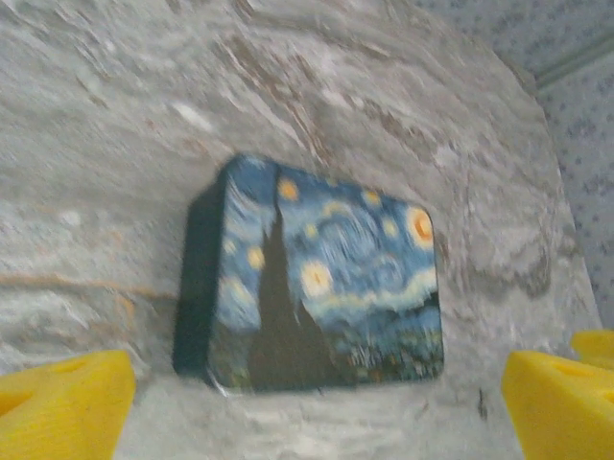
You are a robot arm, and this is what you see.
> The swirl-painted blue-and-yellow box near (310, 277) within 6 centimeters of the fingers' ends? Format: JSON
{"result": false}
